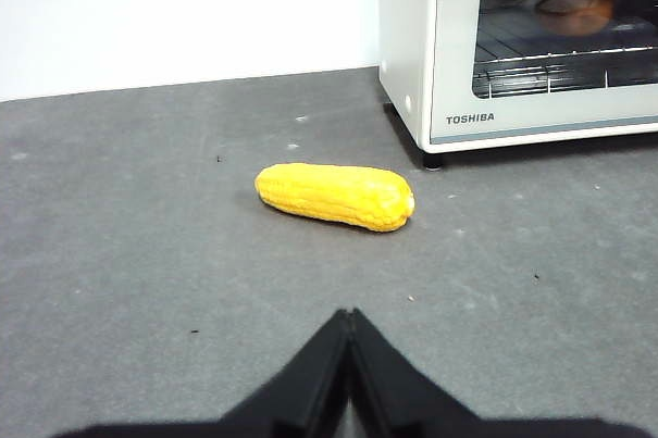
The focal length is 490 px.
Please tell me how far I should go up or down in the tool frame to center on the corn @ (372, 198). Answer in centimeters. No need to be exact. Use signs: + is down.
3

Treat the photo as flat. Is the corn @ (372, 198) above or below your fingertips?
above

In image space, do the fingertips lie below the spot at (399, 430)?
nope

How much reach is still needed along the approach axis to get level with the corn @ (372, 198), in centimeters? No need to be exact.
23

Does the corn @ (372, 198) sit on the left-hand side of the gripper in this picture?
nope

